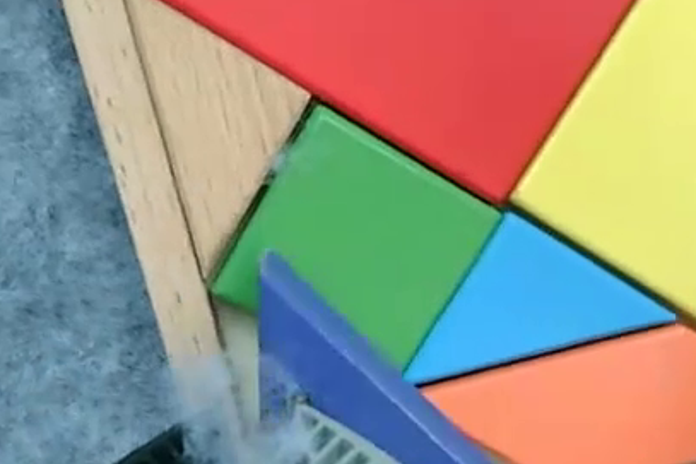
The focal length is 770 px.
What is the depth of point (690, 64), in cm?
12.2
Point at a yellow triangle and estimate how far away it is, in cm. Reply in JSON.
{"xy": [672, 168], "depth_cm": 12.4}
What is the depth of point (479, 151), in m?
0.12
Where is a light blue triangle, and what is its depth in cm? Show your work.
Location: (532, 297)
Edges: (507, 215), (542, 353)
Size in pixels = √((542 - 507)² + (353 - 215)²) = 142 px
True size ≈ 2.4 cm
Distance = focal length × true size / size in pixels = 770 × 2.4 / 142 = 13.0 cm
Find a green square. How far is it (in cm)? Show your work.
Location: (385, 237)
Edges: (264, 197), (445, 304)
Size in pixels = √((445 - 264)² + (304 - 197)²) = 210 px
True size ≈ 3.5 cm
Distance = focal length × true size / size in pixels = 770 × 3.5 / 210 = 12.8 cm
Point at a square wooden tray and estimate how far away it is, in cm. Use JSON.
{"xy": [194, 117], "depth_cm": 12.3}
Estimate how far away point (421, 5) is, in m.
0.12
